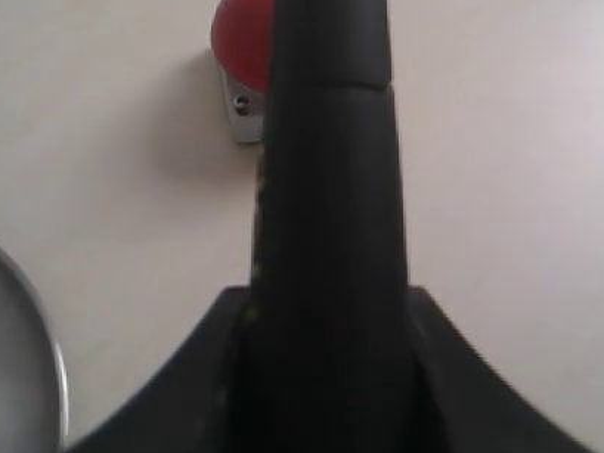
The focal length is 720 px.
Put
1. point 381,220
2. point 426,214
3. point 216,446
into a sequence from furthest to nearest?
point 426,214
point 381,220
point 216,446

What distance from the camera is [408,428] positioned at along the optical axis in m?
0.09

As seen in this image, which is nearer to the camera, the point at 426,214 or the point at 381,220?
the point at 381,220

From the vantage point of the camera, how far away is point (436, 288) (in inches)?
14.00

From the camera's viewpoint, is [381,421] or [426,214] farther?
[426,214]

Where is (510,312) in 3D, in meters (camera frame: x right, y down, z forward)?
(0.098, 0.040, 0.349)

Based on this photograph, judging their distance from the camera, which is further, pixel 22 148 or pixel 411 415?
pixel 22 148

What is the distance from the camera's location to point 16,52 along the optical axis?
1.445ft

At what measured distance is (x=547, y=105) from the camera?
41.9 centimetres

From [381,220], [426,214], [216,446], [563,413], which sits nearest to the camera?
[216,446]

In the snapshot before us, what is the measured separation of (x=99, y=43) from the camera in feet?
1.46

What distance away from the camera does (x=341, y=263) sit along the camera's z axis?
0.307 feet

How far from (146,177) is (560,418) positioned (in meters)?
0.23

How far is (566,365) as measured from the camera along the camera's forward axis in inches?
13.21

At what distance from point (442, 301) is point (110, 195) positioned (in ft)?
0.58

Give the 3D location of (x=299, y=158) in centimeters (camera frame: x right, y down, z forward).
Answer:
(0.0, -0.9, 9.9)

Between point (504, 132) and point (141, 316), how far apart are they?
0.22 meters

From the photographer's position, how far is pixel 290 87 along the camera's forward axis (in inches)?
4.11

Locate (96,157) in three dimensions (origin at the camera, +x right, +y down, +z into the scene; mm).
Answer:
(-111, -38, 397)

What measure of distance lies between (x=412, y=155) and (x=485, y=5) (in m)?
0.14

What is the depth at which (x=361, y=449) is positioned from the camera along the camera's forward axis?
0.09 metres
